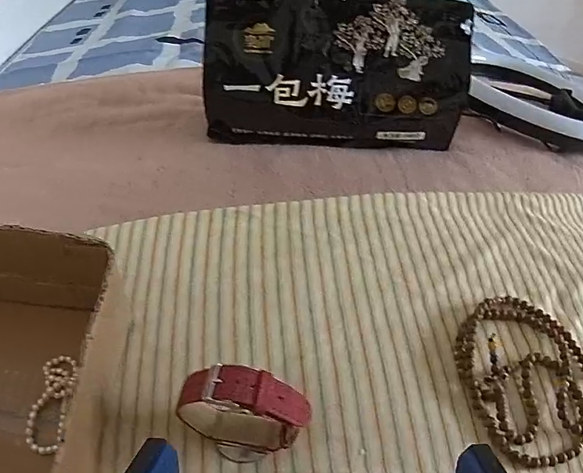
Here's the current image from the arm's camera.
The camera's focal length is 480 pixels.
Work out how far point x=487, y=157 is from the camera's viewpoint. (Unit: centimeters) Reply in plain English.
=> Relative to the camera, point x=487, y=157 sits at a depth of 45.9 centimeters.
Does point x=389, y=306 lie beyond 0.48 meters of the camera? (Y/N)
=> N
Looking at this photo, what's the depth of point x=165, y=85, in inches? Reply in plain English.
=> The distance from the camera to point x=165, y=85 is 20.5 inches.
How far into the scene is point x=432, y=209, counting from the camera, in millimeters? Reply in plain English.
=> In camera coordinates, point x=432, y=209 has a depth of 380 millimeters.
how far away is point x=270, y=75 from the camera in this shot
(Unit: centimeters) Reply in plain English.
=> The estimated depth of point x=270, y=75 from the camera is 40.3 centimeters.
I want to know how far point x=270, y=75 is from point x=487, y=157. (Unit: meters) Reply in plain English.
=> The vector from point x=270, y=75 to point x=487, y=157 has a length of 0.229 meters.
